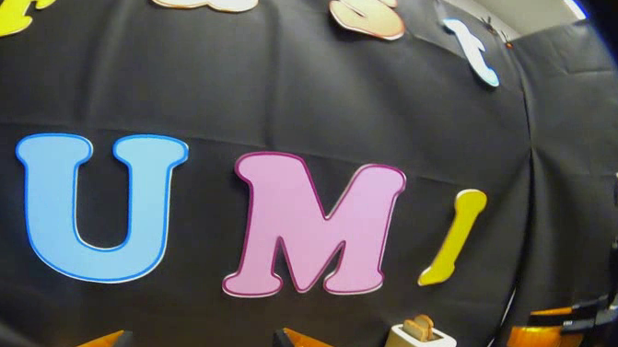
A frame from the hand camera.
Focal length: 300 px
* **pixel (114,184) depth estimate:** 43.2 cm
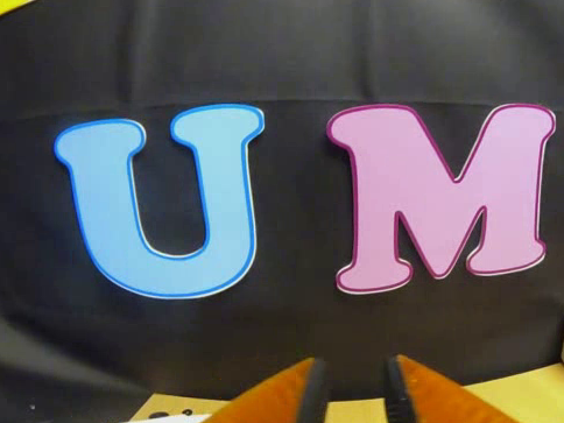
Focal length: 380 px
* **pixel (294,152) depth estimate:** 50.9 cm
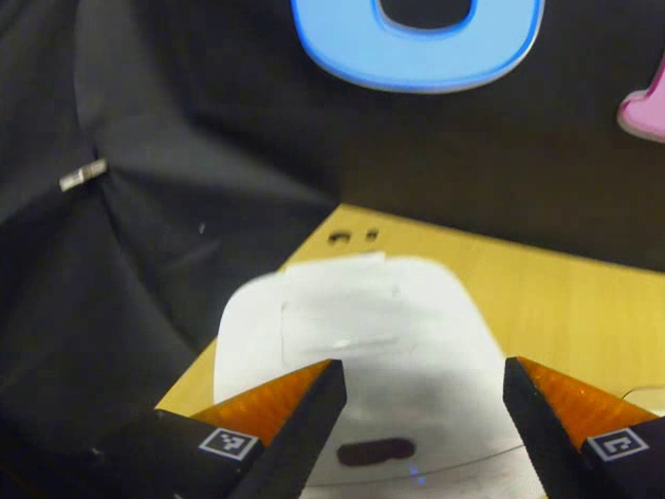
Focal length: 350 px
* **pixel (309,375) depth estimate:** 14.2 cm
